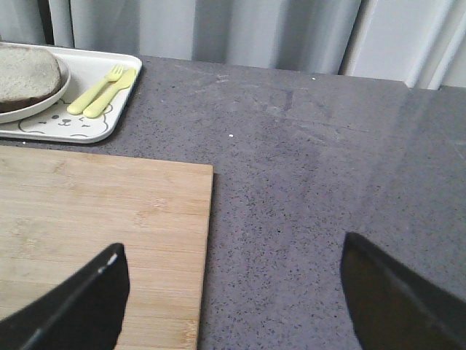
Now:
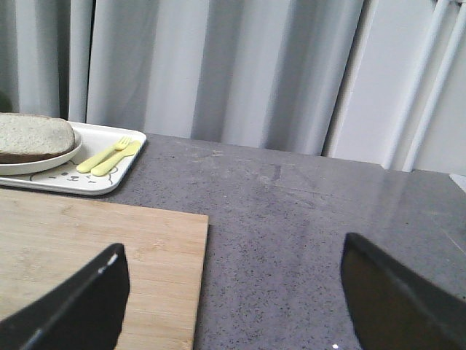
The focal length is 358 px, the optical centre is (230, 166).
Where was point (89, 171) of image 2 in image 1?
[81, 113]
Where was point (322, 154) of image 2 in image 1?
[339, 72]
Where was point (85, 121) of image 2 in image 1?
[73, 43]
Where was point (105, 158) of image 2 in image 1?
[98, 94]
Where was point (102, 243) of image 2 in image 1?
[99, 207]
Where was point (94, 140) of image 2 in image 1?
[84, 70]
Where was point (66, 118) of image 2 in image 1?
[52, 41]
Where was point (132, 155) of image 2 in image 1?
[127, 88]
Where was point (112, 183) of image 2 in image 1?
[108, 126]
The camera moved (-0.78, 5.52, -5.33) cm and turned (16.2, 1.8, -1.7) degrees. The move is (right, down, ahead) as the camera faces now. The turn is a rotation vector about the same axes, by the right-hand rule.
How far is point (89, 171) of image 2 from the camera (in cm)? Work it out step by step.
Match in image 1: (81, 113)
Lens distortion: small
With the camera's turn undone = (81, 113) rotated by (-16.2, -1.8, 1.7) degrees = (68, 210)
Parallax in y = 210 - 171 = 39 px
Pixels from centre = 210 - 166 = 44 px
Depth = (focal length × move down - pixels from centre × move ahead) / parallax = (358 × 5.52 - 44 × (-5.33)) / 39 = (1976.16 - (-234.52)) / 39 = 2210.68 / 39 = 56.7 cm
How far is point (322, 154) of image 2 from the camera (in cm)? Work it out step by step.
Match in image 1: (339, 72)
Lens distortion: small
With the camera's turn undone = (339, 72) rotated by (-16.2, -1.8, 1.7) degrees = (325, 179)
Parallax in y = 179 - 154 = 25 px
Pixels from centre = 179 - 166 = 13 px
Depth = (focal length × move down - pixels from centre × move ahead) / parallax = (358 × 5.52 - 13 × (-5.33)) / 25 = (1976.16 - (-69.29)) / 25 = 2045.45 / 25 = 81.8 cm
